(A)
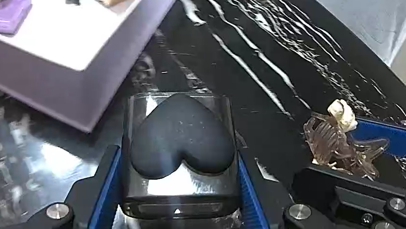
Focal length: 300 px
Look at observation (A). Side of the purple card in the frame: left.
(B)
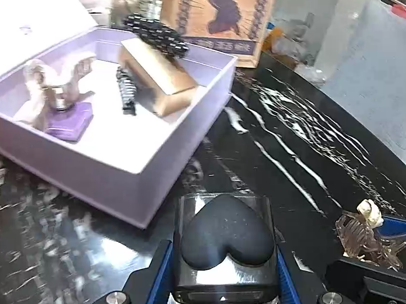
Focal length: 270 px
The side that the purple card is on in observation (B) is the left.
